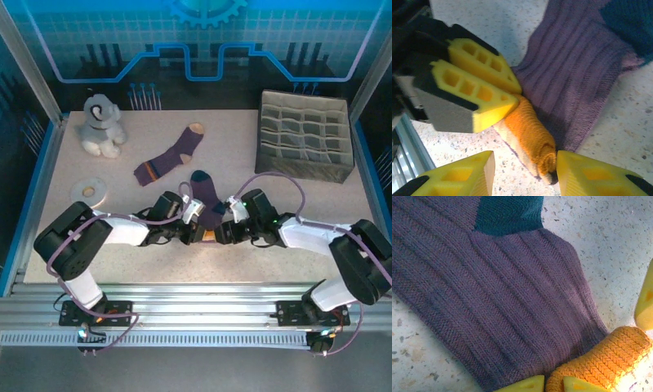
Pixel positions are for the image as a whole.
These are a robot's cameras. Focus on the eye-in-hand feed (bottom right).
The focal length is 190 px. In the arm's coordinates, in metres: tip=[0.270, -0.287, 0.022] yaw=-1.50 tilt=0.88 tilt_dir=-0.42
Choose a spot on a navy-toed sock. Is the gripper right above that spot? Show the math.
Navy-toed sock: at (501, 295)
Where the gripper would land: (553, 386)
Gap right in the image ≈ -0.027 m
Gap up in the image ≈ 0.042 m
Image right, in the arm's axes = (cos(yaw), sin(yaw)) = (cos(-1.50), sin(-1.50)) = (0.071, -0.997)
Image up, in the arm's axes = (-sin(yaw), cos(yaw)) = (0.997, 0.071)
Move = gap right × image right + gap up × image up = -0.027 × (0.071, -0.997) + 0.042 × (0.997, 0.071) = (0.040, 0.030) m
New position = tip + move = (0.270, -0.287) + (0.040, 0.030) = (0.310, -0.257) m
Distance to move = √(0.040² + 0.030²) = 0.050 m
Lined up (within 0.02 m)? 0.050 ≥ 0.02, so no
